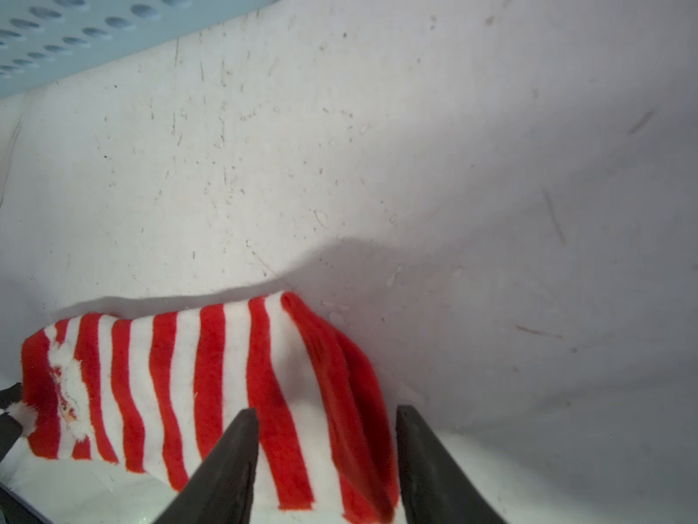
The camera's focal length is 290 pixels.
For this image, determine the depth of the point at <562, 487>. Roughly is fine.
10 cm.
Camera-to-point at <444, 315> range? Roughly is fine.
10 cm.
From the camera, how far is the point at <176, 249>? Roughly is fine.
14 cm.
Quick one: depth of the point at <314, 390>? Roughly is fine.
11 cm.
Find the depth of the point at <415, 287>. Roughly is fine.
10 cm.
